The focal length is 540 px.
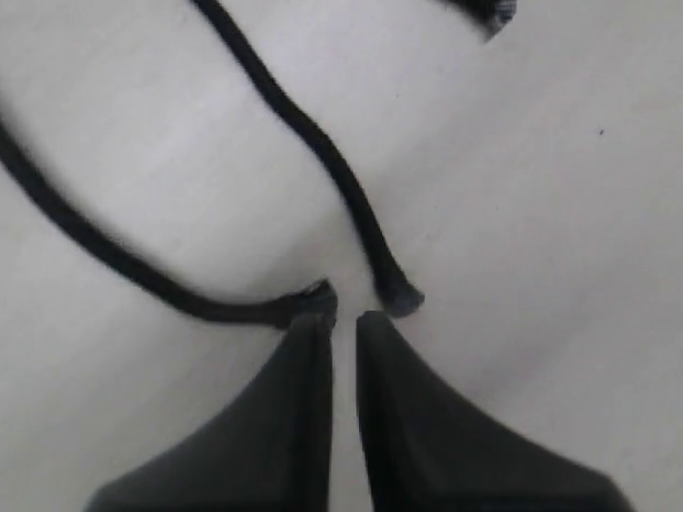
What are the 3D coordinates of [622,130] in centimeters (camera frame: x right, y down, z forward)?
(9.9, -4.5, 19.2)

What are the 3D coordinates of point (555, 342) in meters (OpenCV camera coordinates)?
(0.079, 0.032, 0.204)

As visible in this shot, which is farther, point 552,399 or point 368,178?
point 552,399

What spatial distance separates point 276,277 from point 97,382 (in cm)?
7.0

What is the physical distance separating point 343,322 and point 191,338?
5.3cm

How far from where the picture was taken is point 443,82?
0.183 meters

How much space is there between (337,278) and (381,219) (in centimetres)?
2.6

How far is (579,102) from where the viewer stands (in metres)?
0.189

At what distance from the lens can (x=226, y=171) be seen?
18.1 centimetres

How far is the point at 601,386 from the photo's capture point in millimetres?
209

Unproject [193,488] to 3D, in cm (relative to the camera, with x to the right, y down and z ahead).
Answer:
(-1.5, 2.4, 5.7)

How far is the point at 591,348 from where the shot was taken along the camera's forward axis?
20.6cm

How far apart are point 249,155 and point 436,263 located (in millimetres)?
75

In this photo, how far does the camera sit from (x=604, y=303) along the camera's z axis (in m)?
0.203

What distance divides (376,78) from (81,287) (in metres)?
0.121

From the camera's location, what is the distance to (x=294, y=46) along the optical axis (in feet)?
0.578

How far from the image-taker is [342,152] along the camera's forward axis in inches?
7.22

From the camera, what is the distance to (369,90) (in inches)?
7.12

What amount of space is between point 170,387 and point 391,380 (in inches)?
4.99

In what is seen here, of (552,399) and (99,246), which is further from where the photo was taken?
(552,399)

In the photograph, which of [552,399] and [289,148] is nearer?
[289,148]
